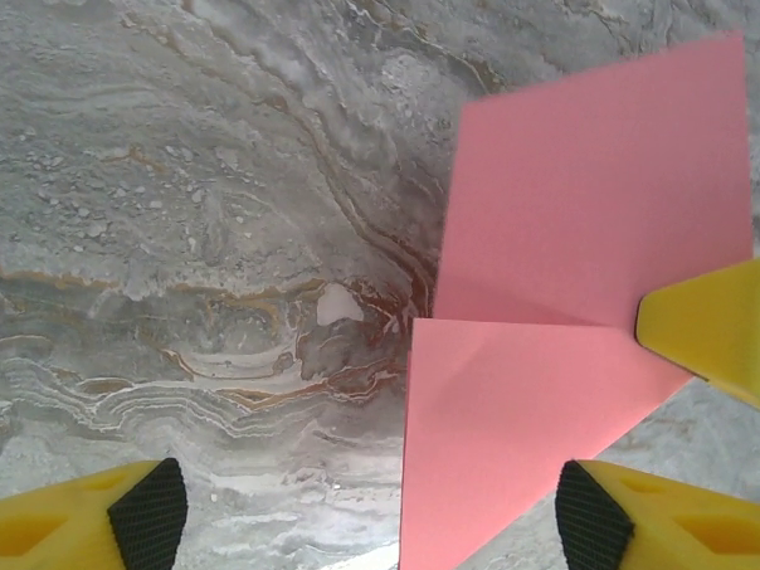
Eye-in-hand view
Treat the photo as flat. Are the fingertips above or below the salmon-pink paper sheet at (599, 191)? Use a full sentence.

The fingertips appear below the salmon-pink paper sheet at (599, 191) in the photo.

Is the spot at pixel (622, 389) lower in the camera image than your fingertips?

No.

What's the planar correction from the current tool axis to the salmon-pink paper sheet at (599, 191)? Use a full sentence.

Aligning the claw with the salmon-pink paper sheet at (599, 191) in the gripper frame takes 7.5 cm to the right and 3.5 cm up.

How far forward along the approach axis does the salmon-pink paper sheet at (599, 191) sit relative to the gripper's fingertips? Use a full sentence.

The fingertips would come level with the salmon-pink paper sheet at (599, 191) after a forward move of 9.4 cm.

